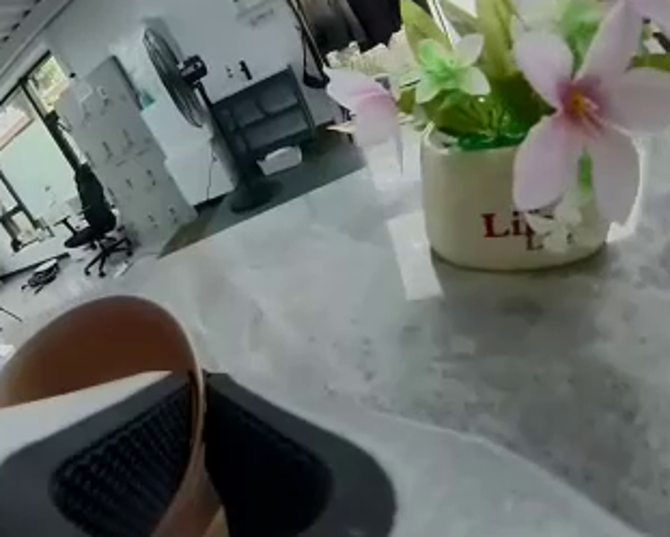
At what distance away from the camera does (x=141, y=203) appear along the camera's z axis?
2809 millimetres

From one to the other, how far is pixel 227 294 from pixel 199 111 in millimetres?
2323

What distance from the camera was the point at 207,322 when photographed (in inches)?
10.41

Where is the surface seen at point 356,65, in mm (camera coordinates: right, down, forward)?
(308, -1815, 2772)

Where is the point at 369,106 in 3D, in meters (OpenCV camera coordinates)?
(0.024, -0.089, 0.177)

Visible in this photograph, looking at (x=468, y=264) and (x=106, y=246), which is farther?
(x=106, y=246)

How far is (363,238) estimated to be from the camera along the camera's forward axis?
0.294 m

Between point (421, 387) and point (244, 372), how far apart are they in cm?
11.1

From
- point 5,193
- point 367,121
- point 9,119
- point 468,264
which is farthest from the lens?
point 5,193

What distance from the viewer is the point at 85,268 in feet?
10.054

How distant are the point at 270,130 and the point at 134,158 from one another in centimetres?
131.7

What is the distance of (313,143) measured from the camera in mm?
2802

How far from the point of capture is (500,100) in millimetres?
169

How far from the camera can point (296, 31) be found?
2.298 metres

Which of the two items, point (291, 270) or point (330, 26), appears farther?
point (330, 26)

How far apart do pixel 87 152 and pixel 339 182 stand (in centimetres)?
328.5

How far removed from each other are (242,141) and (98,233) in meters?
1.979

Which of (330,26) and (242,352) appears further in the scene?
(330,26)

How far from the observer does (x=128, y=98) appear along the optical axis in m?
2.147

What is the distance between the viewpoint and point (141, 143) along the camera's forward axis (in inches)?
94.80

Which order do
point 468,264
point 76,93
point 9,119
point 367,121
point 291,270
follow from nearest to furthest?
point 367,121
point 468,264
point 291,270
point 76,93
point 9,119

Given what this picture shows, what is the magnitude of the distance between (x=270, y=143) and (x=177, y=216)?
3.827 ft

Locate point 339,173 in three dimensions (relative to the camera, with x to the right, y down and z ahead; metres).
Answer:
(0.050, -0.646, 2.267)
